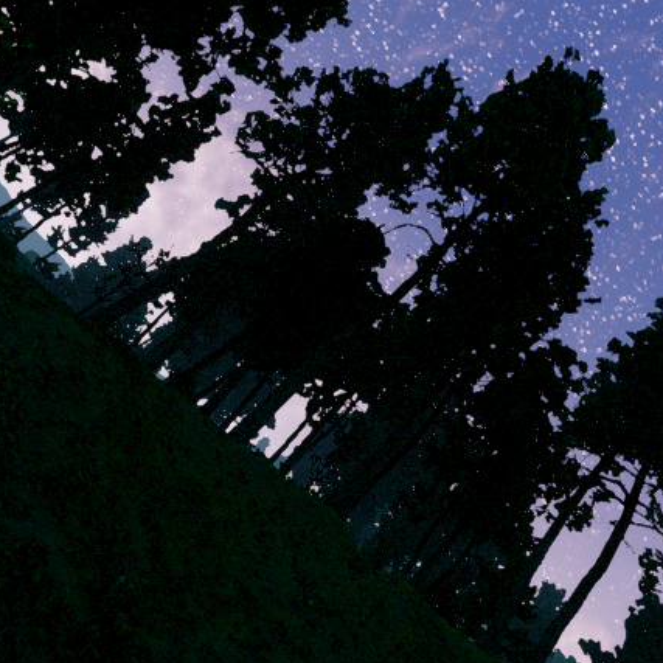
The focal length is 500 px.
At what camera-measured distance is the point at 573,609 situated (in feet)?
183

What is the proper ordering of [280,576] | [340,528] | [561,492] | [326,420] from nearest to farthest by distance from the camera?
1. [280,576]
2. [340,528]
3. [561,492]
4. [326,420]

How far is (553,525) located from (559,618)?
95.9 feet

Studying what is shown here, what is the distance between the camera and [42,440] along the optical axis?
1415 centimetres

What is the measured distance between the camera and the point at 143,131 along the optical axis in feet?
150

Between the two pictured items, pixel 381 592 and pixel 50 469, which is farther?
pixel 381 592

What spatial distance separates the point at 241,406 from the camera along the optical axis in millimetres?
40466

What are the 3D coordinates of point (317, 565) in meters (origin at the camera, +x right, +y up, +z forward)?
(-0.60, -9.33, 21.48)

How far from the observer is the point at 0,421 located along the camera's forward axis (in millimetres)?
13287

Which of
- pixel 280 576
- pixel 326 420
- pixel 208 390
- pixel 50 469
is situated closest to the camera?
pixel 50 469

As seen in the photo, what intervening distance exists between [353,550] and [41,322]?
17.1 meters

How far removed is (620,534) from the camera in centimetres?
5849

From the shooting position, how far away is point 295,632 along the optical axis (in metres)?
17.3

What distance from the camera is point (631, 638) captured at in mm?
79977

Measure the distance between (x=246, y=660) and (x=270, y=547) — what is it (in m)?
6.45

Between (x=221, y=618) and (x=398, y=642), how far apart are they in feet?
29.6

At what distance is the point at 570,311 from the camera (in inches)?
1201

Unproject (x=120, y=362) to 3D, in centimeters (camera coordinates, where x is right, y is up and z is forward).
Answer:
(-808, -109, 1901)

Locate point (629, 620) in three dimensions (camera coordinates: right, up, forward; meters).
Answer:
(44.86, -42.78, 82.59)

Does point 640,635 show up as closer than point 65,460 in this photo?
No

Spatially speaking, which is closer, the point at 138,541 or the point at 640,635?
the point at 138,541

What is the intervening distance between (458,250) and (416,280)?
3.48 metres

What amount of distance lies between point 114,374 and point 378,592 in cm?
1408
